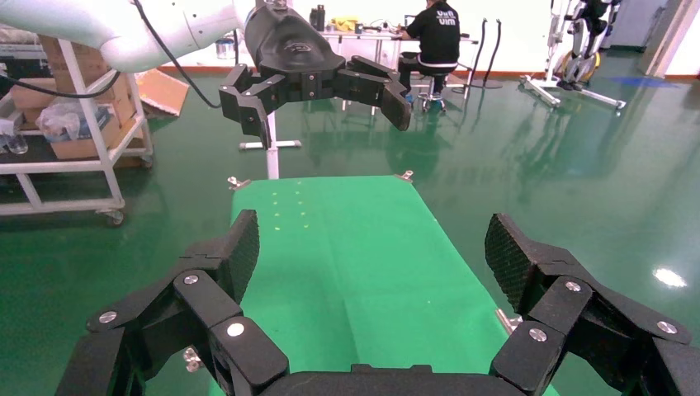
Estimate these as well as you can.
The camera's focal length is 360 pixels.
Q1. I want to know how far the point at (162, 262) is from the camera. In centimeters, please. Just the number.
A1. 141.3

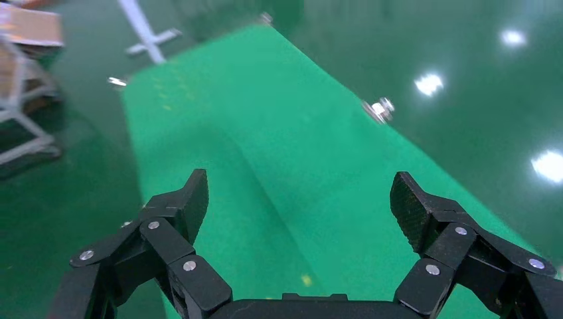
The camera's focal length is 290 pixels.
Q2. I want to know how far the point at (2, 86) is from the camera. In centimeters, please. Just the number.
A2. 130.9

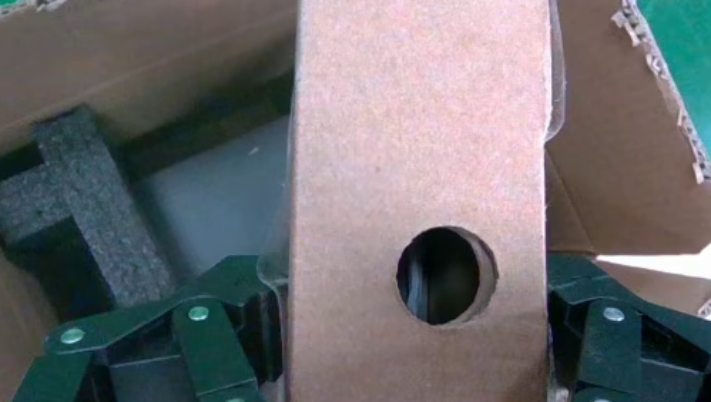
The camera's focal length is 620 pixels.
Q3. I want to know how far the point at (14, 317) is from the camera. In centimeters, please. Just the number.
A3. 42.6

